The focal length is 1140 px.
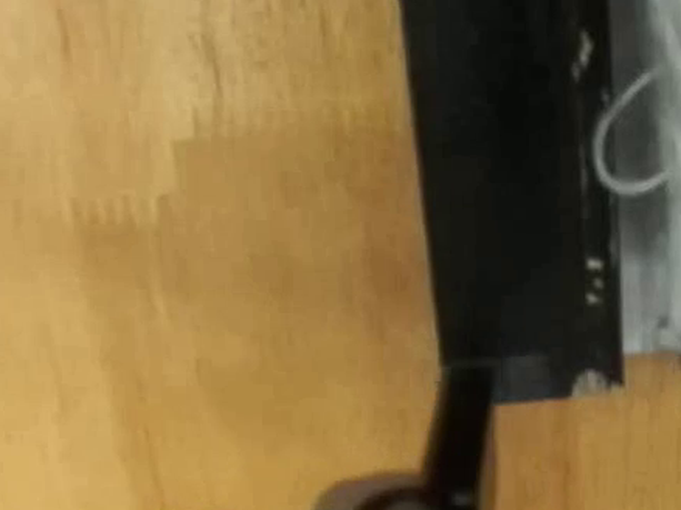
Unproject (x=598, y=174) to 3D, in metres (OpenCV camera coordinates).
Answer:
(0.035, -0.011, 0.154)

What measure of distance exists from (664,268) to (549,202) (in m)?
0.023

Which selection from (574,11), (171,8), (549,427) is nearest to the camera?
(574,11)

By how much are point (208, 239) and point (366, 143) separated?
0.122 ft

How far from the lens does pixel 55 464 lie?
254 mm

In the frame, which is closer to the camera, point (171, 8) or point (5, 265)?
point (171, 8)

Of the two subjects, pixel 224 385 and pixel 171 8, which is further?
pixel 224 385

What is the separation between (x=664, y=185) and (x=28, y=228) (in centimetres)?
13.0

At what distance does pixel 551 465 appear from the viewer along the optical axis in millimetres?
240

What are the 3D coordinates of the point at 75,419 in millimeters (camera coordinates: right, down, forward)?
(-54, 34, 249)

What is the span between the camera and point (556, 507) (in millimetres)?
244

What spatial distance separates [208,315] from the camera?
9.31 inches

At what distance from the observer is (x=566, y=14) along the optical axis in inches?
5.76

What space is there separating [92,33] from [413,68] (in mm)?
85

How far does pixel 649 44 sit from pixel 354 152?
8.2cm

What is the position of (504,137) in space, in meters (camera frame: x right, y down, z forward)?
(0.022, -0.016, 0.154)

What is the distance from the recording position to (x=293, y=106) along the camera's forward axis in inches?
8.56

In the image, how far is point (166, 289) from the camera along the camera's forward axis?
9.26 inches

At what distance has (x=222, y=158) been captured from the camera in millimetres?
223

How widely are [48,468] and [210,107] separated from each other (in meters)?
0.089

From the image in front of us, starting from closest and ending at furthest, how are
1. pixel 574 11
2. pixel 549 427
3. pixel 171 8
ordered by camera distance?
pixel 574 11 < pixel 171 8 < pixel 549 427

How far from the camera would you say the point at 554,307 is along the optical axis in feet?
0.534

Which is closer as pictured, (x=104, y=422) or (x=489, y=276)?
(x=489, y=276)
